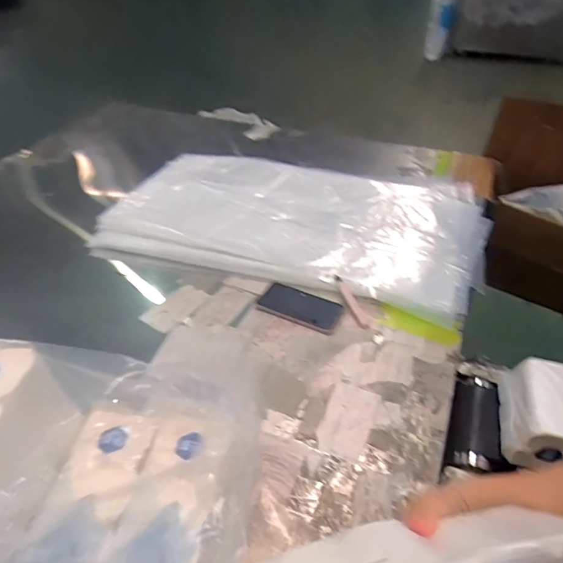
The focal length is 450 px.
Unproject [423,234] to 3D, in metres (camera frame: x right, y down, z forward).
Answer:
(0.325, -0.108, 1.018)

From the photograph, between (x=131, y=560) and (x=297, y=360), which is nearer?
(x=131, y=560)

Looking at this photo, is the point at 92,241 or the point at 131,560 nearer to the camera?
the point at 131,560

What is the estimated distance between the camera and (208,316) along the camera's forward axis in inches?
33.64

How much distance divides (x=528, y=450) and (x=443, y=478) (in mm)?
117

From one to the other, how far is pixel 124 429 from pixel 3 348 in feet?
0.525

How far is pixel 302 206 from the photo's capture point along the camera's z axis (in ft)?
3.606

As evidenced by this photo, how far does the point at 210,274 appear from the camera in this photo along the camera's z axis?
950 millimetres

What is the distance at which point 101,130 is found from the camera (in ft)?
5.155

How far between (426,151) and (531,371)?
845mm

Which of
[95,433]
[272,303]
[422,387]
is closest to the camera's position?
[95,433]

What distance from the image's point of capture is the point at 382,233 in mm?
1012

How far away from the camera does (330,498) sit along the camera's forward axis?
587 millimetres

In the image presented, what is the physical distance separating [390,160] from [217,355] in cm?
80.7

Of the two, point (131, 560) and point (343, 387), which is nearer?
point (131, 560)

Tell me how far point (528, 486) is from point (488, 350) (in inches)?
55.97

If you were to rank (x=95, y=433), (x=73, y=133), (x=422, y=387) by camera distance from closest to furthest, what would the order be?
(x=95, y=433) < (x=422, y=387) < (x=73, y=133)

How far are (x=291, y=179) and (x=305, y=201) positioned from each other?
73 mm

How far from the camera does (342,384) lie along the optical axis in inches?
28.45

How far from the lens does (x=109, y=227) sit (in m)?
1.023

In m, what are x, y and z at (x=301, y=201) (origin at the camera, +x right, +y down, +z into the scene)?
(0.050, -0.194, 1.105)

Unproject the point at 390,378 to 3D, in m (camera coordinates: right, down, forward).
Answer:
(0.180, 0.161, 0.727)

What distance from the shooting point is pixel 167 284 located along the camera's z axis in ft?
3.070
